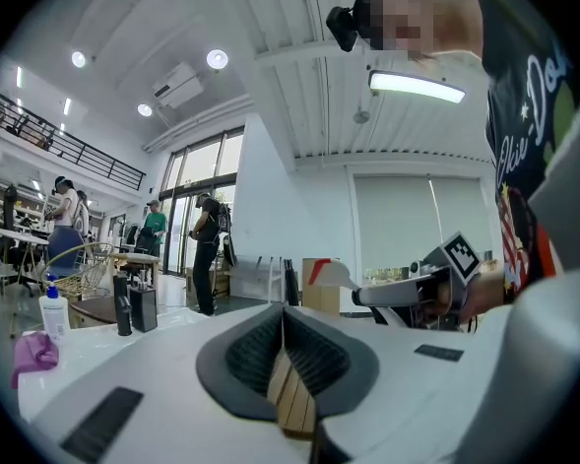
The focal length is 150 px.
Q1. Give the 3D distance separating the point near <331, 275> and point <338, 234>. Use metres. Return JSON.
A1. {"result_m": 2.38}

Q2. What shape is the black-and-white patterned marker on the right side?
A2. It is square, tilted so that it looks like a diamond.

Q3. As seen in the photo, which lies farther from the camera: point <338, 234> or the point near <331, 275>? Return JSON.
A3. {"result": "point <338, 234>"}

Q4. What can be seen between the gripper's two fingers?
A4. something light brown and slatted, like wood

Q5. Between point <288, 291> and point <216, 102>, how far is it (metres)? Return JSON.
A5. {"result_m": 5.33}

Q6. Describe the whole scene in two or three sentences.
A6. A wide fisheye view looks across a white table inside a bright, high-ceilinged room with white walls and tall windows. Black ribbed gripper fingers are at the bottom centre, and a pump bottle, a purple cloth and dark box-like items sit on the left. Several people stand in the background on the left, and someone in a dark printed shirt is close by on the right.

